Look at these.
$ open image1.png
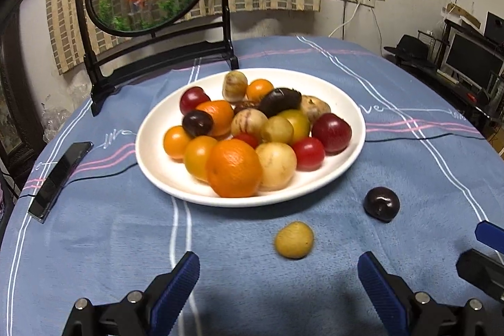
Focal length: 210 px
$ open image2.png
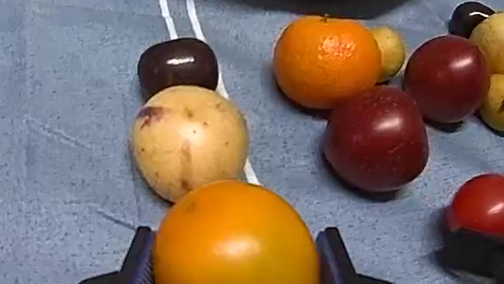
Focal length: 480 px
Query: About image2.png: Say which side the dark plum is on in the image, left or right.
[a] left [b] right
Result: [a] left
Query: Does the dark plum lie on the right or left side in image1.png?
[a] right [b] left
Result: [a] right
